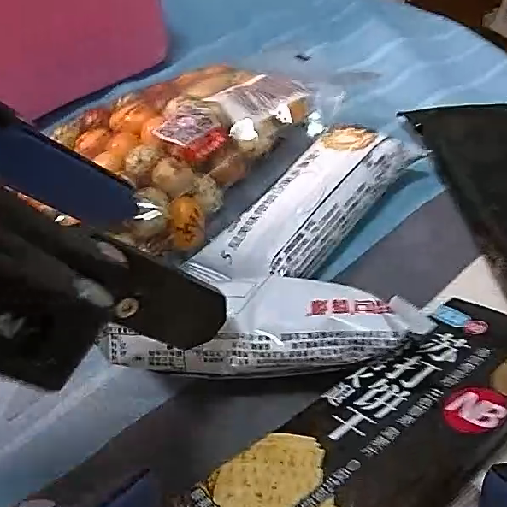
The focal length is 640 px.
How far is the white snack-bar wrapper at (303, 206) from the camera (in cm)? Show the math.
Real size ≈ 3.4 cm
Edges: (278, 179), (340, 244)
Apparent size = √((340 - 278)² + (244 - 179)²) = 90 px
Distance = focal length × real size / apparent size = 640 × 3.4 / 90 = 24.2 cm
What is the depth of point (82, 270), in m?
0.117
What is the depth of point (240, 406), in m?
0.199
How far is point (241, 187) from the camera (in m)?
0.241
